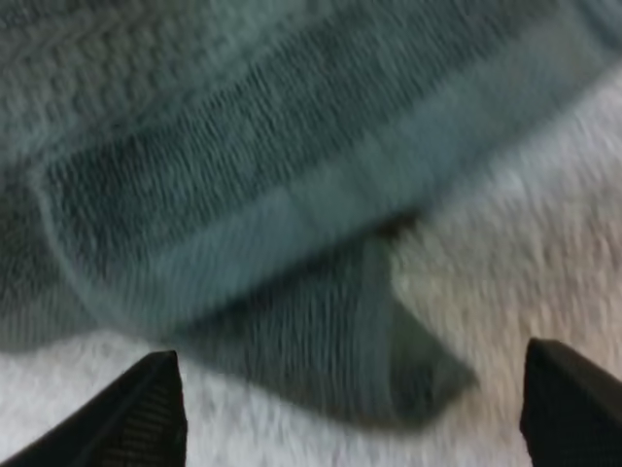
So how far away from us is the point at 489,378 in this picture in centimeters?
14.5 centimeters
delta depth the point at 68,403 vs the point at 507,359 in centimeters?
4.8 centimeters
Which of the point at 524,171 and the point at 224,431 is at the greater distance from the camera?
the point at 224,431
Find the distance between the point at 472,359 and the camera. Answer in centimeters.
14.6 centimeters
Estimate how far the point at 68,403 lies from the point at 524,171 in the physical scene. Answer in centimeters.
15.4 centimeters
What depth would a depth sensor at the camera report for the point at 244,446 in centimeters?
17.2 centimeters
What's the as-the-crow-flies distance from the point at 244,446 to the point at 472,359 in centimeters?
7.1 centimeters
